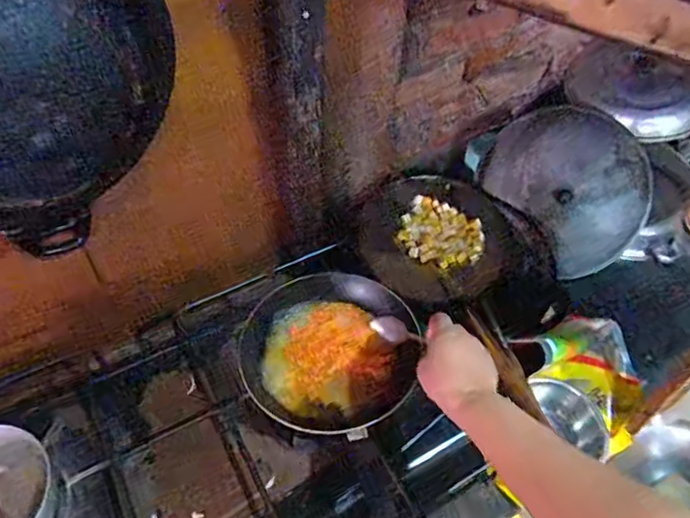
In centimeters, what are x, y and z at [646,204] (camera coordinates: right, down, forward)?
(56.9, -10.2, 97.8)

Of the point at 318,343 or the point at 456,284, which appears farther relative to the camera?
the point at 456,284

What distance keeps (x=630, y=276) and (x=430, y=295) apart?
0.467 metres

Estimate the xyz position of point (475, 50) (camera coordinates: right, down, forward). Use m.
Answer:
(0.231, -0.367, 0.930)

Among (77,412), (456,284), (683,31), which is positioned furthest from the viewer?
(456,284)

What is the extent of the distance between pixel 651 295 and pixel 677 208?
0.208 metres

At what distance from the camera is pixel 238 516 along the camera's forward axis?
650 millimetres

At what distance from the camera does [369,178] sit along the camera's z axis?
3.160 feet

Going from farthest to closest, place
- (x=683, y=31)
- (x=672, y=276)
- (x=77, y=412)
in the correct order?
1. (x=672, y=276)
2. (x=77, y=412)
3. (x=683, y=31)

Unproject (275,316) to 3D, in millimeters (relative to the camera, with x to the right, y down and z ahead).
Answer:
(-99, 83, 780)

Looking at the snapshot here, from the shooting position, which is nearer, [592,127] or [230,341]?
[230,341]

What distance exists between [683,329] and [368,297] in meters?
0.755

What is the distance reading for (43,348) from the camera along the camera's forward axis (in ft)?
2.416

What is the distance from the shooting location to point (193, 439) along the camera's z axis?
0.697 metres

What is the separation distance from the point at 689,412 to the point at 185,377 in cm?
159.3

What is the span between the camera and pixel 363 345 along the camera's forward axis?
2.445ft

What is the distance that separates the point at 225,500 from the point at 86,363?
0.915 feet

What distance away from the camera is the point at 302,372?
2.375ft

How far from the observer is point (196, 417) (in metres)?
0.715

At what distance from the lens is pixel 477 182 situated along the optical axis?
3.307ft

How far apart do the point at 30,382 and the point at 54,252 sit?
0.568ft

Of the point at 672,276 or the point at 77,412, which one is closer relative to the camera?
the point at 77,412

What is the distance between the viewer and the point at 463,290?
35.24 inches
